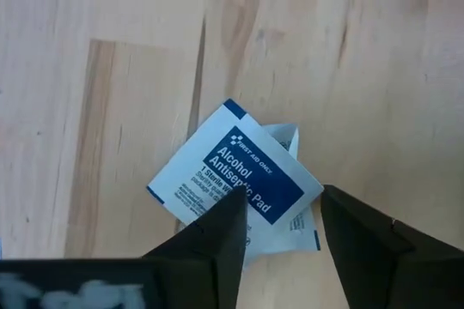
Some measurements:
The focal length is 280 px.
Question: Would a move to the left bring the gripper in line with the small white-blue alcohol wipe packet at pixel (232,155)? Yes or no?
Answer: Yes

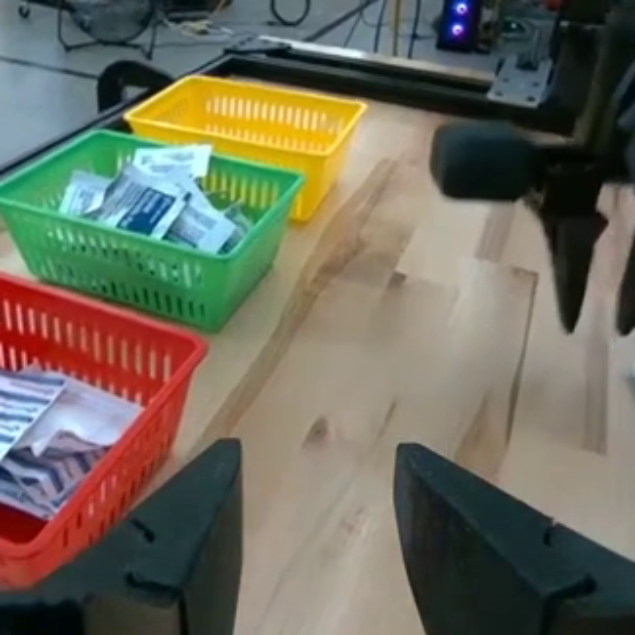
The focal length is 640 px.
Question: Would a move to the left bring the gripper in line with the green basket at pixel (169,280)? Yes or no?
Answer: Yes

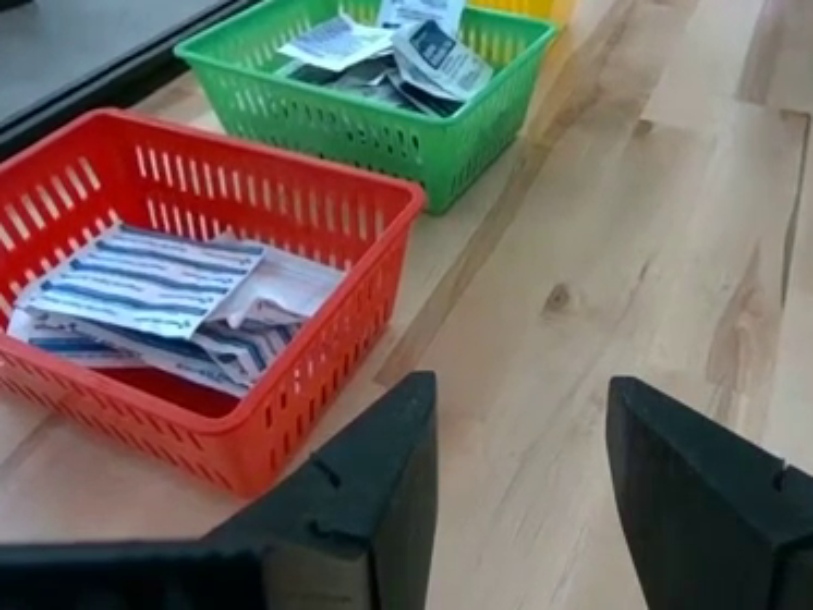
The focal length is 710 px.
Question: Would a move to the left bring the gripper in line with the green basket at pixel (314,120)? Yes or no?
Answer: Yes

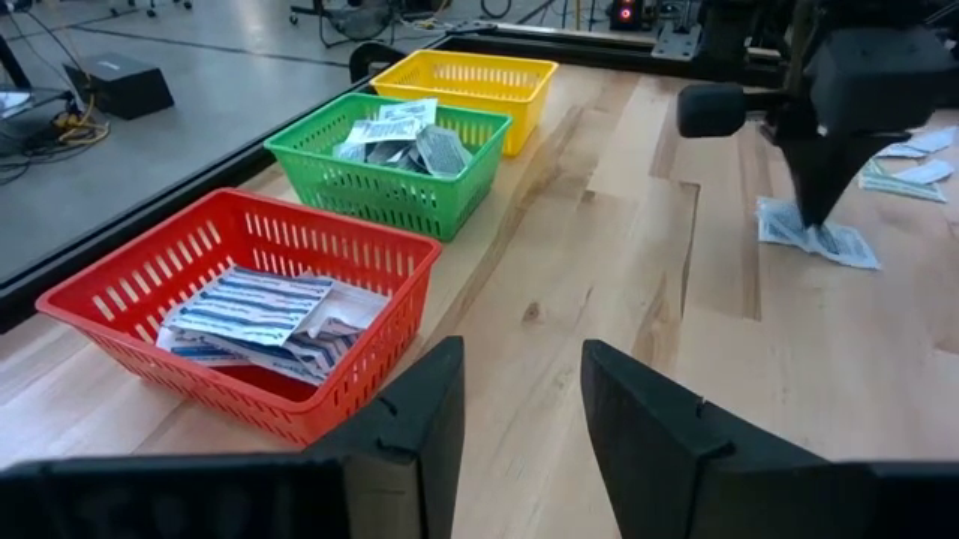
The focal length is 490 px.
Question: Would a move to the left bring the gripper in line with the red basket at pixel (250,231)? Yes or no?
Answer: Yes

